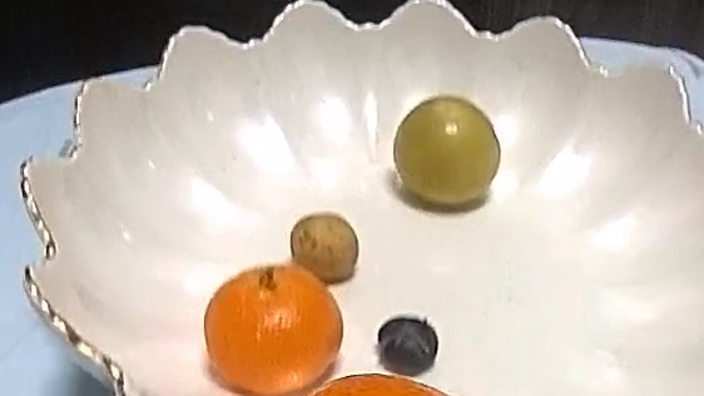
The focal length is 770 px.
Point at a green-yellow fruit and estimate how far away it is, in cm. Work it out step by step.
Location: (447, 153)
Edges: (447, 94), (447, 211)
Size in pixels = 211 − 94 = 117 px
Real size ≈ 5.1 cm
Distance = focal length × real size / size in pixels = 770 × 5.1 / 117 = 33.6 cm
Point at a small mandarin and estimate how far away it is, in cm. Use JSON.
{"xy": [274, 331], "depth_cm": 24.2}
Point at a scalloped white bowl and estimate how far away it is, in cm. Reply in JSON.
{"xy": [635, 266], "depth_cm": 30.9}
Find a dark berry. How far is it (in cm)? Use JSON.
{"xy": [406, 343], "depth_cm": 26.4}
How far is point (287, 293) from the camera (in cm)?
24.7
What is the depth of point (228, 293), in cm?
24.7
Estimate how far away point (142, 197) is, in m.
0.30
